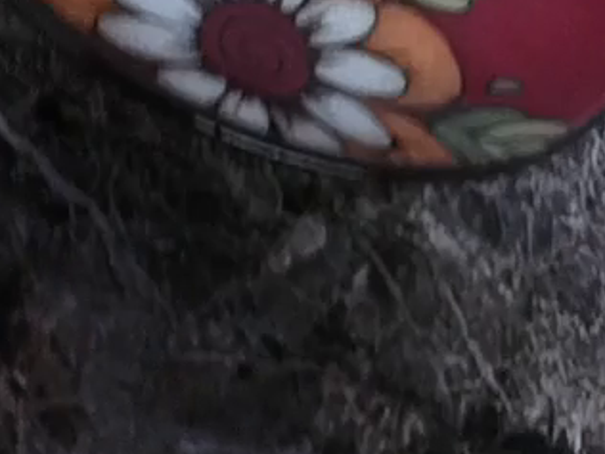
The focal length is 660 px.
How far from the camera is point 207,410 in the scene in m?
0.094

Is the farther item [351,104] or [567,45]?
[567,45]

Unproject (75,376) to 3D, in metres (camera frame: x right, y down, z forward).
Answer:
(-0.032, 0.020, 0.088)

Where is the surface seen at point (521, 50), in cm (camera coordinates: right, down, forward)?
(4.0, -3.3, 11.5)

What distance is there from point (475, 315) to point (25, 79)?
0.282 ft

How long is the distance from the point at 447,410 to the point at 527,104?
0.056m

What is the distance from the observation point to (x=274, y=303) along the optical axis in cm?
10.1

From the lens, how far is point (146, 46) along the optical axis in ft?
0.272

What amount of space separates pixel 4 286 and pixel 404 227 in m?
0.066

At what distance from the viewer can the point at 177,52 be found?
8.6 centimetres

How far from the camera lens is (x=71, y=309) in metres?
0.089

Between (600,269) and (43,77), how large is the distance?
11.5 centimetres

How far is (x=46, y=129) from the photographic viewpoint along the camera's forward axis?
3.57 inches

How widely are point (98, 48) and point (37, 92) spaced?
0.019 m

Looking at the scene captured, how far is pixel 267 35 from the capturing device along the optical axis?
3.77 inches

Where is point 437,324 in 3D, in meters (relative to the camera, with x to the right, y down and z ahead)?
(0.024, 0.017, 0.112)

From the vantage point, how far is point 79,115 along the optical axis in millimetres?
93

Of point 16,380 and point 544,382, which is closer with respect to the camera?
point 16,380

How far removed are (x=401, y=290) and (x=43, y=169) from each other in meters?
0.061

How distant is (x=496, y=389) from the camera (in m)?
0.116
